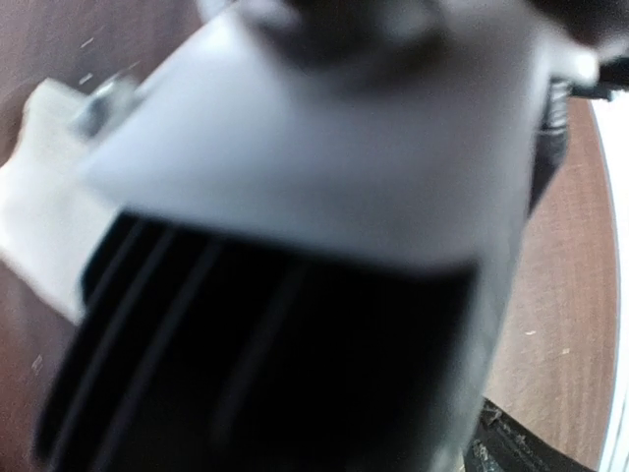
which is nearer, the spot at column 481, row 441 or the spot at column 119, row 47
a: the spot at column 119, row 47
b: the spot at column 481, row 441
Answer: b
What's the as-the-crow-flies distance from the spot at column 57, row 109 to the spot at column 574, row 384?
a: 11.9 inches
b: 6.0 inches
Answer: a
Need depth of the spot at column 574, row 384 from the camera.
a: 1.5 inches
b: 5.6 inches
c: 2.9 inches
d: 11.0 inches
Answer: b
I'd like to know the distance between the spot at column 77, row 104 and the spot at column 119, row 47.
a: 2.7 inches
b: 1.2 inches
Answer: b
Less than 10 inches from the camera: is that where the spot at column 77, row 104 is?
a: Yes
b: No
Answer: a
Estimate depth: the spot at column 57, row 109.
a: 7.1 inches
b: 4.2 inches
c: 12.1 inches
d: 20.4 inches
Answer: b
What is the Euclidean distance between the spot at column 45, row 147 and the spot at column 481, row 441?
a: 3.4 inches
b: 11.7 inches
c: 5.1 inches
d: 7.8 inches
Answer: d
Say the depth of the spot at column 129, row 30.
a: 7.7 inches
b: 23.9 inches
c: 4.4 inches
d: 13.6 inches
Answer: c
